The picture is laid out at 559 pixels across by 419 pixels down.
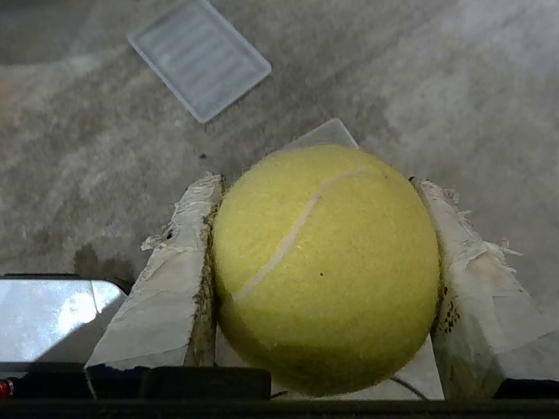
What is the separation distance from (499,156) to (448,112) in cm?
12.9

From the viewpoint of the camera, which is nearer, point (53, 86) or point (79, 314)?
point (79, 314)

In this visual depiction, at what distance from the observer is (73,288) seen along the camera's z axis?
42.9cm

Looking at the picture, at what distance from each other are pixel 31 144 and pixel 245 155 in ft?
1.441

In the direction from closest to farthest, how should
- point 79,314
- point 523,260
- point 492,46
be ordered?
point 79,314 → point 523,260 → point 492,46

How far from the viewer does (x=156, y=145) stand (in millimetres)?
744

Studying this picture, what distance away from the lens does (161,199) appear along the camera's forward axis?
2.352 feet

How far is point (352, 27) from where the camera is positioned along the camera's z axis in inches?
30.96

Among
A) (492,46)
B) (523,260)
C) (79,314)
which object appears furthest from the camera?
(492,46)

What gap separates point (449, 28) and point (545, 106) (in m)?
0.249

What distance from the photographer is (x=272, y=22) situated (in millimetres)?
799

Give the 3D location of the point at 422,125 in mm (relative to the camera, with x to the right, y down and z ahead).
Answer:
(278, -163, 724)

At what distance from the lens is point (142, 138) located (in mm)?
749

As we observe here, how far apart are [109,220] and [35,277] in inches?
11.21

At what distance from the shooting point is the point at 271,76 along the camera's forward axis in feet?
2.517

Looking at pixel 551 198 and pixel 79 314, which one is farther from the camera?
pixel 551 198

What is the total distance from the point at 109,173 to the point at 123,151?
0.169 feet

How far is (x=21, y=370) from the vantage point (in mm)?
415

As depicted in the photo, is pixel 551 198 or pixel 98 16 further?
pixel 98 16

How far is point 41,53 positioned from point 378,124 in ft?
2.407

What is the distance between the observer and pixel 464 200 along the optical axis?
2.241 ft

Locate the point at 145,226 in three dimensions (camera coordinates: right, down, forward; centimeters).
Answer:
(-25.2, 3.2, 70.6)

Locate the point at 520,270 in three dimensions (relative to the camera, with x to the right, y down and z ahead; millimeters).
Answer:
(432, 110, 657)
